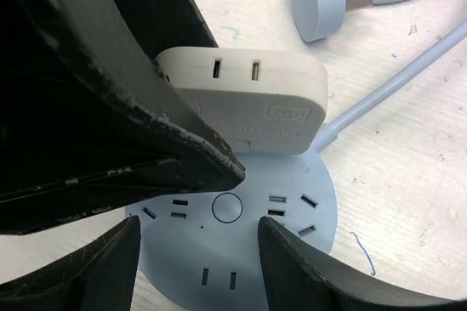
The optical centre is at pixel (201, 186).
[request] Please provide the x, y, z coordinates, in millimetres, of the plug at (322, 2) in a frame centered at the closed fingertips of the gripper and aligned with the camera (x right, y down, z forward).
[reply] (63, -112, 20)
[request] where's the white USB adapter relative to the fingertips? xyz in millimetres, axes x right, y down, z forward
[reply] (21, -46, -41)
